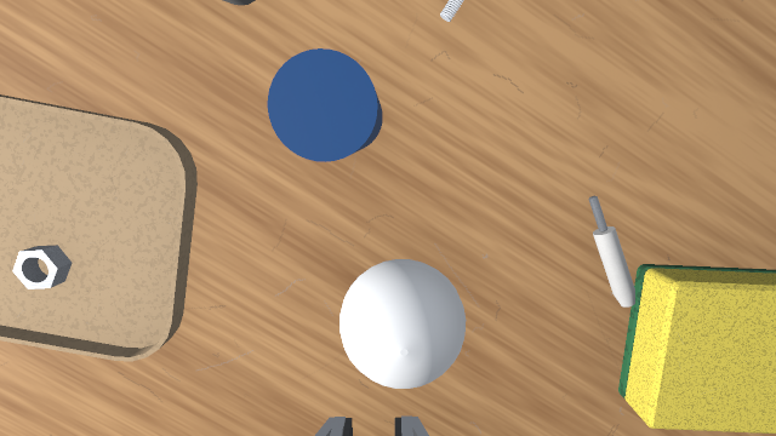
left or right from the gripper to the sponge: right
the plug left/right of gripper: right
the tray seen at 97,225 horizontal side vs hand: left
